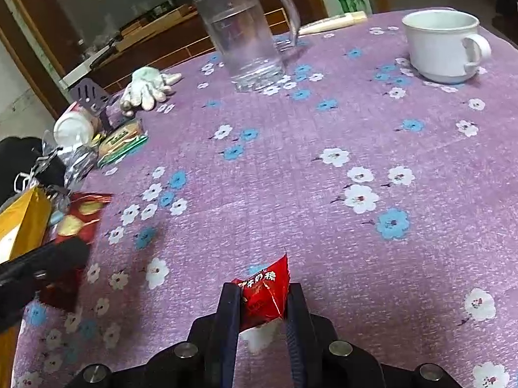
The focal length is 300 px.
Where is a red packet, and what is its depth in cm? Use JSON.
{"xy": [266, 289], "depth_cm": 11.2}
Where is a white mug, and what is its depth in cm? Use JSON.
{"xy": [449, 47], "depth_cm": 21.2}
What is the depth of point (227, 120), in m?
0.348
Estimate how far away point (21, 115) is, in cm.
135.1
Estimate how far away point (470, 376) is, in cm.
9.9
